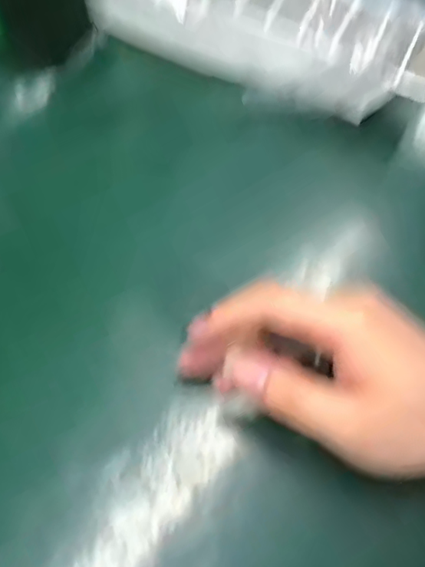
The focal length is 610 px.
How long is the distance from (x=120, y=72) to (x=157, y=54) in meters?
0.029

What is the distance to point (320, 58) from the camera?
0.371m

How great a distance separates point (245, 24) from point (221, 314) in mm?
202

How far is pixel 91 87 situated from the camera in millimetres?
415

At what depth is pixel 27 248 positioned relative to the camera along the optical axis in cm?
42.2

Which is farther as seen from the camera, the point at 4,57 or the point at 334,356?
the point at 4,57

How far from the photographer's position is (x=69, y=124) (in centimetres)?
41.7

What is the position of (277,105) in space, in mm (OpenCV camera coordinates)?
(43, -117, 398)

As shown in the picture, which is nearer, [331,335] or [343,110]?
[331,335]

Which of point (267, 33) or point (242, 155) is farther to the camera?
point (242, 155)

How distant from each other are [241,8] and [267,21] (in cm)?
1.9

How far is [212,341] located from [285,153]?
0.207 meters

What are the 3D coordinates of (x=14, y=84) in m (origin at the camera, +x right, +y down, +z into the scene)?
(-0.130, -0.131, 0.401)

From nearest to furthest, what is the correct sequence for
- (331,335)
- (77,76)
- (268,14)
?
(331,335) < (268,14) < (77,76)

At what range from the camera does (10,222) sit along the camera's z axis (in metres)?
0.415

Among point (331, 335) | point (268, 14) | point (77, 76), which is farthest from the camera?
point (77, 76)

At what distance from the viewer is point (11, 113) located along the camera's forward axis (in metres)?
0.403

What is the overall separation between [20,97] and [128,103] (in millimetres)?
71

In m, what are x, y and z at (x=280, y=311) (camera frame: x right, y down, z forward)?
(0.030, 0.012, 0.267)

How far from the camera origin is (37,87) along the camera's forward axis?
0.403 meters

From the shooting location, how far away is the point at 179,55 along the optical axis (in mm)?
405

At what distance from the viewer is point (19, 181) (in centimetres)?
41.4

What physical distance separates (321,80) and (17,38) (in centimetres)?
19.8
